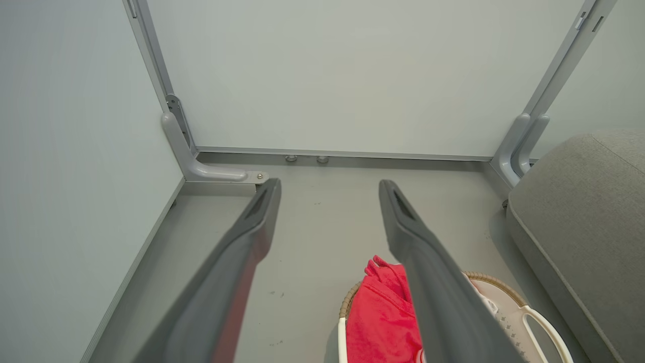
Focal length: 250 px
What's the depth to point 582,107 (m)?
0.661 m

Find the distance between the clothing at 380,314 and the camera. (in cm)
33.4 cm

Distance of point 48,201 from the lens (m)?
0.275 m

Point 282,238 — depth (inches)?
22.9 in

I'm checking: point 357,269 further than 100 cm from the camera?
no

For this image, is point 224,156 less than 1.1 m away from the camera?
yes

